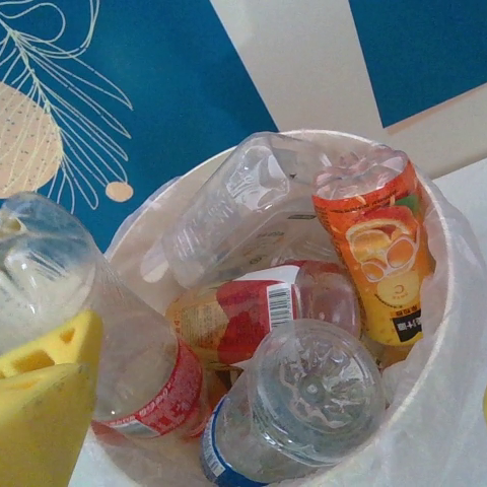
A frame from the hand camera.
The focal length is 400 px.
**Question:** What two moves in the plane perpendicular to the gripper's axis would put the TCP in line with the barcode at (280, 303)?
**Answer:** Move 0.004 meters left and 0.066 meters down.

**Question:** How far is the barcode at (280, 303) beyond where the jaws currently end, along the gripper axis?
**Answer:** I'd say 0.126 meters.

